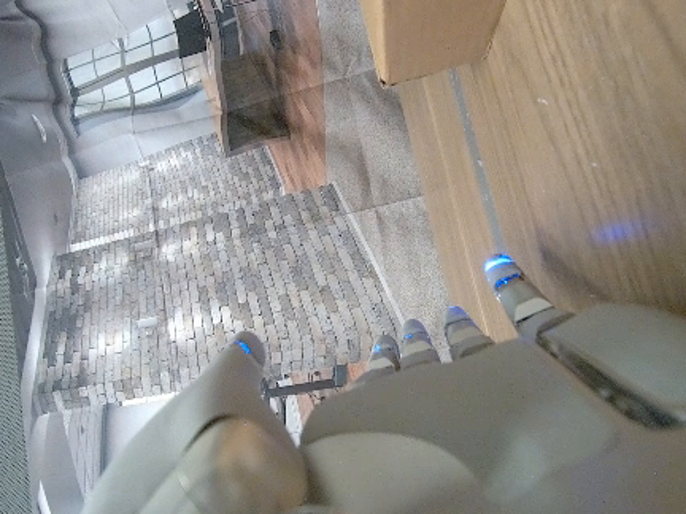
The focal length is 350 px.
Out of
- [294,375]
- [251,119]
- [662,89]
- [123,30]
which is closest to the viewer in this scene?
[662,89]

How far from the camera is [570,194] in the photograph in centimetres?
15.8

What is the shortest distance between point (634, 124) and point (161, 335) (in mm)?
675

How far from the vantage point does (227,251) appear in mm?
612

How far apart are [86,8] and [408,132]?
2.312 feet

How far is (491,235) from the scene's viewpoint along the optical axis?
0.271 meters

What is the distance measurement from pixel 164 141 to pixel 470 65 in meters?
0.582

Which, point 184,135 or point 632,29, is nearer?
point 632,29

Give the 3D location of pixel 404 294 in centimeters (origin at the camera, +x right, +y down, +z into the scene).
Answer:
(9.5, 5.5, 55.8)

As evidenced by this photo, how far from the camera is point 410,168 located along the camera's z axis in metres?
0.574

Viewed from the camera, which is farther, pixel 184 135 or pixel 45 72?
pixel 45 72

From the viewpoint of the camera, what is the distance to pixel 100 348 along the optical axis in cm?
63.1

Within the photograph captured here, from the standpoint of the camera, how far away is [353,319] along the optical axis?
1.872 feet

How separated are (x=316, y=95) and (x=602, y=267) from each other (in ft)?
1.834

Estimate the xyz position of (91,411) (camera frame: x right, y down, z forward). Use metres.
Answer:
(-0.471, 0.266, 0.620)

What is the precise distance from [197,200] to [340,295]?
0.307 meters

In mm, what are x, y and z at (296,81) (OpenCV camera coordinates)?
(-84, -281, 628)

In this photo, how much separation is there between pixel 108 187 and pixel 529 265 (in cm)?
73.4

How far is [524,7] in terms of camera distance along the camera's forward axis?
0.542 feet

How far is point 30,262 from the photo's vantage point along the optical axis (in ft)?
2.205

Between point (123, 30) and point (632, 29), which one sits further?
point (123, 30)

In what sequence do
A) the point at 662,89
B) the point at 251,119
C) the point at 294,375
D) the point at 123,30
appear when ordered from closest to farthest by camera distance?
the point at 662,89 → the point at 294,375 → the point at 251,119 → the point at 123,30

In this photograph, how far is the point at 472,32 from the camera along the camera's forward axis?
0.195 metres
